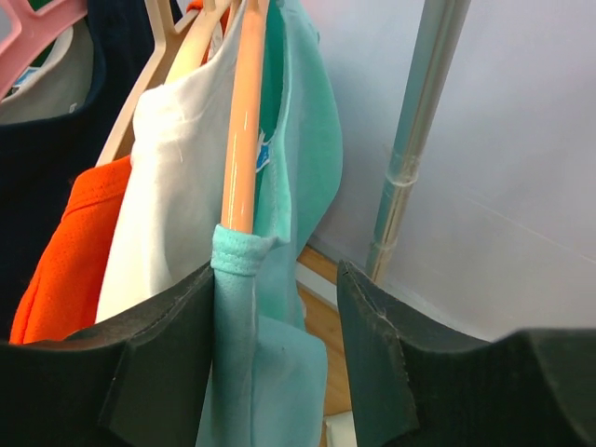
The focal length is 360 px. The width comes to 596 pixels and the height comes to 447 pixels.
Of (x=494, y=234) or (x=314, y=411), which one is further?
(x=494, y=234)

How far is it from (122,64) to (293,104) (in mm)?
167

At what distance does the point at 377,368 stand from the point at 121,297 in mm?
88

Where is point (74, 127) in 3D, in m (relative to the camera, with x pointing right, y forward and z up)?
(-0.147, 0.239, 0.063)

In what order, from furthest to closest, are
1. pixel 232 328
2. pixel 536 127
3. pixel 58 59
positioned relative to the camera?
1. pixel 536 127
2. pixel 58 59
3. pixel 232 328

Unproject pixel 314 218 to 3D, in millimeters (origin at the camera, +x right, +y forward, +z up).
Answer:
(24, 450, 4)

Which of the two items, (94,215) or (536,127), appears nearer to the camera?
(94,215)

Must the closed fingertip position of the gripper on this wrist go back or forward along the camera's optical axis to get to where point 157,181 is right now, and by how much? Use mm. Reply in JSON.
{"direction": "back", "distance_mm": 19}

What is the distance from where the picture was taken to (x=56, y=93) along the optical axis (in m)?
0.25

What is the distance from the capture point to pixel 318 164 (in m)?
0.40

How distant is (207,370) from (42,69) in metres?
0.24

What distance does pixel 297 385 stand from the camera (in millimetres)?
178

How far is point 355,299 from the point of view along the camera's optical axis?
0.10m

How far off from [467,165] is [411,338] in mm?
370

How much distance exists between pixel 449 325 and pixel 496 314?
3.71 inches

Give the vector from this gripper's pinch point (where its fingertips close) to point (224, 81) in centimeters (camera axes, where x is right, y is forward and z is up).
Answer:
(-2.5, 1.3, 8.2)

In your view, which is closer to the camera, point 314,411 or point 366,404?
point 366,404

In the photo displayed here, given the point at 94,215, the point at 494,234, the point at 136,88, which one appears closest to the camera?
the point at 94,215

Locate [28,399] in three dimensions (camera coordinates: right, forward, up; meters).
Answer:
(-0.033, 0.045, -0.022)

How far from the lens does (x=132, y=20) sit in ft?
1.02

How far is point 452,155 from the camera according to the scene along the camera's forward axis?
1.302 feet

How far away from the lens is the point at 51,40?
0.24 metres

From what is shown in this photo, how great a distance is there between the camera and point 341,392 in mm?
505

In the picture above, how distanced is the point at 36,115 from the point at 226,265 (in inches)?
8.08

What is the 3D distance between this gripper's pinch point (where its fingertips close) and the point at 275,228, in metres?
0.03

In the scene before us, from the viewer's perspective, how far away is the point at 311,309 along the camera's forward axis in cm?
58.4

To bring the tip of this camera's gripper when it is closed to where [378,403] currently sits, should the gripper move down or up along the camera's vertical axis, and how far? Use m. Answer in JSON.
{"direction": "down", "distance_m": 0.019}
